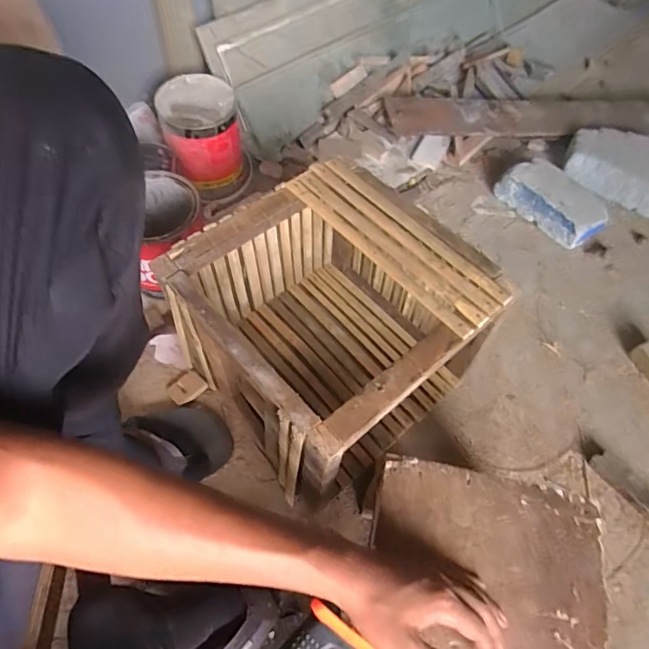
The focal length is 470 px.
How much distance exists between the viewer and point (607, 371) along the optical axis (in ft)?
2.641

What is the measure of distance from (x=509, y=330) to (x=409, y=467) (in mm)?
460

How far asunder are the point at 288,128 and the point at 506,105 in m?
0.535

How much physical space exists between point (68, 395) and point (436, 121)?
98.9 centimetres

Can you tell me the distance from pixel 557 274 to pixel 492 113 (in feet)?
1.457

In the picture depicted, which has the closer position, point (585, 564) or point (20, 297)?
point (20, 297)

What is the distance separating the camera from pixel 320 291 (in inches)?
32.89

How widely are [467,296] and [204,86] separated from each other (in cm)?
68.5

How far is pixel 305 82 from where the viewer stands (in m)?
1.042

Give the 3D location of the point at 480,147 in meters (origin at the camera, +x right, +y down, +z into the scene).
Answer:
(0.366, -0.414, 1.093)

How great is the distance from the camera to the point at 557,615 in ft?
1.411

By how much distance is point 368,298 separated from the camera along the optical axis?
32.59 inches

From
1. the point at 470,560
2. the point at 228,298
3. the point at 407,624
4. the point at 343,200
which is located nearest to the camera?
the point at 407,624

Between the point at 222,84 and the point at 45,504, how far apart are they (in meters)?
0.855

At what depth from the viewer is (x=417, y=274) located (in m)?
0.555

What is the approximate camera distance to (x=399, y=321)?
805mm

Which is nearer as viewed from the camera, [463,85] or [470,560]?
[470,560]

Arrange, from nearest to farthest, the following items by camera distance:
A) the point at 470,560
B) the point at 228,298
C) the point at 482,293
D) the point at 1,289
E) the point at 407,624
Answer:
1. the point at 1,289
2. the point at 407,624
3. the point at 470,560
4. the point at 482,293
5. the point at 228,298

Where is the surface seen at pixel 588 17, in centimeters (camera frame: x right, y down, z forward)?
(82.4, -95.6, 145.4)

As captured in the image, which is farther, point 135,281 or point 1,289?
point 135,281

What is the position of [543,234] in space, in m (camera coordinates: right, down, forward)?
(0.453, -0.187, 0.966)

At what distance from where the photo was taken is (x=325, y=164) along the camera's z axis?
65.0 centimetres

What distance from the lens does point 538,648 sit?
41.7cm
